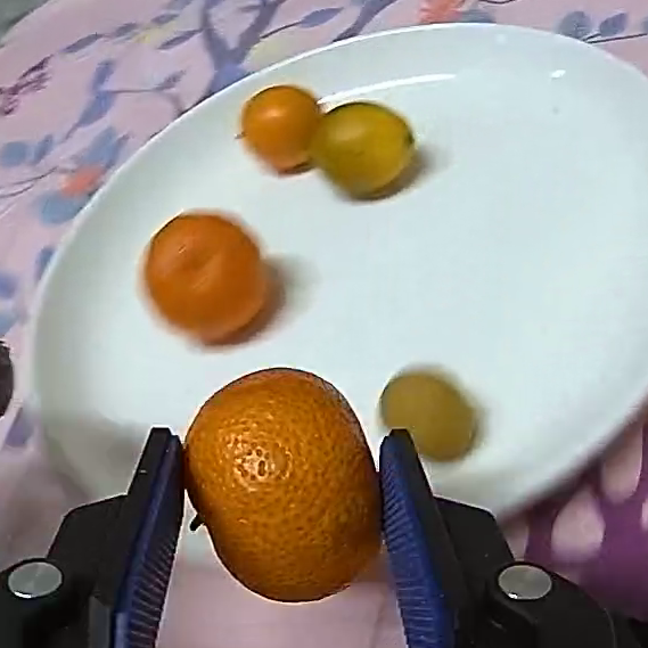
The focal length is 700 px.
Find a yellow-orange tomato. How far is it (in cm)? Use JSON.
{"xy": [280, 121], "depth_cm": 30.0}
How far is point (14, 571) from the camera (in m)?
0.078
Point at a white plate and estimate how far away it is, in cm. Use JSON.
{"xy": [547, 254], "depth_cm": 22.8}
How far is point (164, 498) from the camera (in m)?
0.101
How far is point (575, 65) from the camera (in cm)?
26.0
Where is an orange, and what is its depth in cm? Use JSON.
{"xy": [280, 465], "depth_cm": 11.0}
